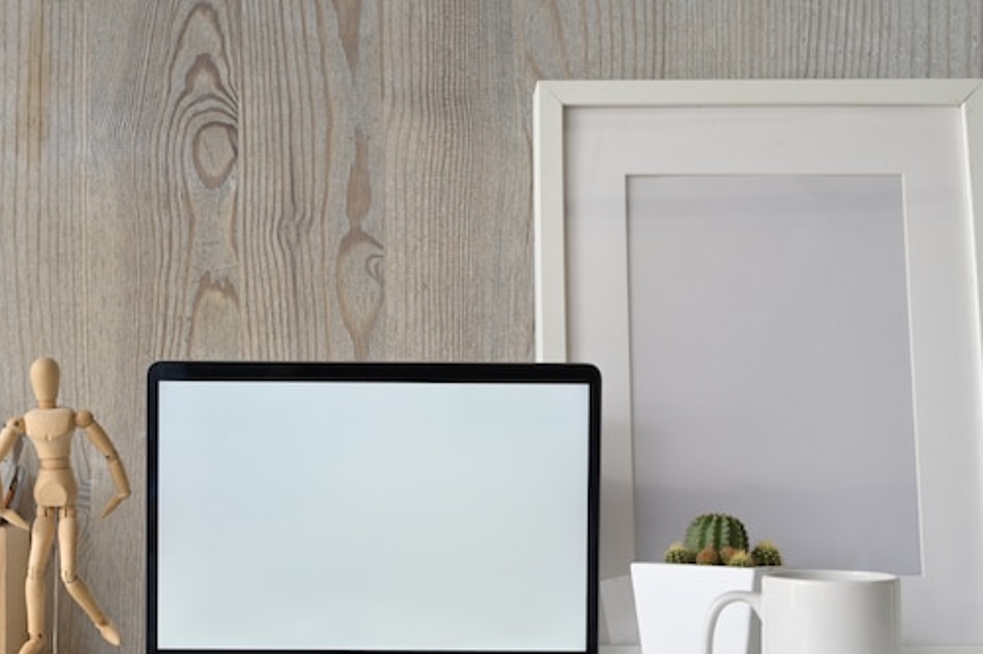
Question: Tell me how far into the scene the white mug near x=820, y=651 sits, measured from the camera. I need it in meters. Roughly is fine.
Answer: That's 1.15 meters.

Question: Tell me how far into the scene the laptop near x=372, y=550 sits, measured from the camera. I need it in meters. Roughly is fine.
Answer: That's 1.31 meters.

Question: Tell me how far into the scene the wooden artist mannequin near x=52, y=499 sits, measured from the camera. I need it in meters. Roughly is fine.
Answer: That's 1.32 meters.

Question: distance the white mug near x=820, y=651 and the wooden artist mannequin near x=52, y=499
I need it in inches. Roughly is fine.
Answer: It's about 20 inches.

